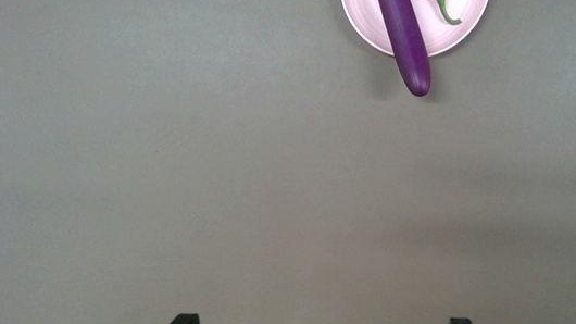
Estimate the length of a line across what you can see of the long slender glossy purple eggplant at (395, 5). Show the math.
Physical size: about 3.9 cm
Opposite edges: (380, 10), (410, 1)
Size in the image = sqrt((410 - 380)^2 + (10 - 1)^2) = 31 px
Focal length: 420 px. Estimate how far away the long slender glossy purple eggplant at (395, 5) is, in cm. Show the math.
Depth = focal length * physical size / size in the image = 420 * 3.9 / 31 = 52.8 cm
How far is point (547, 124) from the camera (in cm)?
60.3
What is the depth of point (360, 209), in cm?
63.9
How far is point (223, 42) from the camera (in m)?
0.60
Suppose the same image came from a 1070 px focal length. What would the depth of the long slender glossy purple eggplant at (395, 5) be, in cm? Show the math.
Depth = focal length * physical size / size in the image = 1070 * 3.9 / 31 = 134.6 cm
